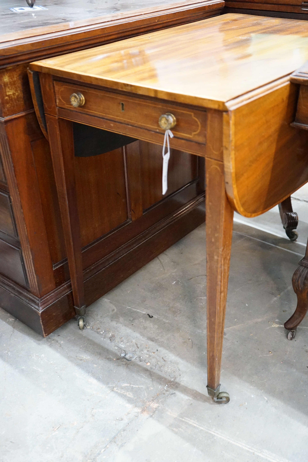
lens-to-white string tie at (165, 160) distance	1.7 metres
